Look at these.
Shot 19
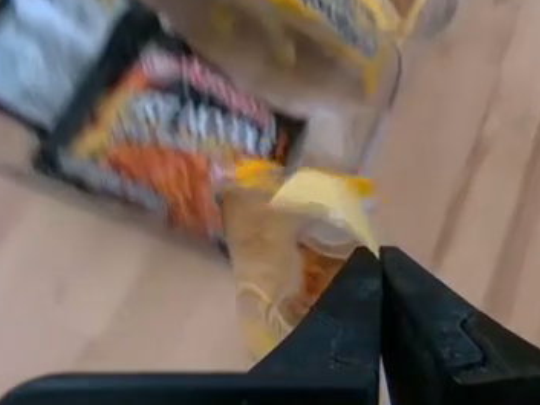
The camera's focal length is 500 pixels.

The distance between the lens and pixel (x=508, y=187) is 0.375 metres.
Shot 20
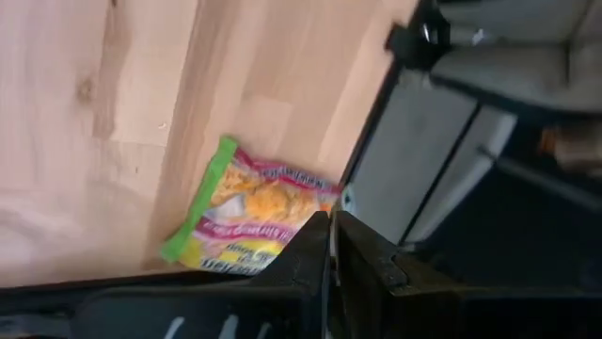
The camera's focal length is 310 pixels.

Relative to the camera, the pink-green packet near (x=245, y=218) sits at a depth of 0.260 metres.
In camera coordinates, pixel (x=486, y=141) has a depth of 2.072 metres.
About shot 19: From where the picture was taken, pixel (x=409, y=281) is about 0.083 metres away.
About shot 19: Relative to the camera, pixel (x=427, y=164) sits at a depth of 0.382 metres.
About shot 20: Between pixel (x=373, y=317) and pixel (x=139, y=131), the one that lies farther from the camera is pixel (x=139, y=131).
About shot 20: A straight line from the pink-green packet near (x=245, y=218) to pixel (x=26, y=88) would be 0.165 metres long.
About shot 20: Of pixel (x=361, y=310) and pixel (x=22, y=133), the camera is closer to pixel (x=361, y=310).
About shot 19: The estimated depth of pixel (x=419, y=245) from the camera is 0.362 metres.
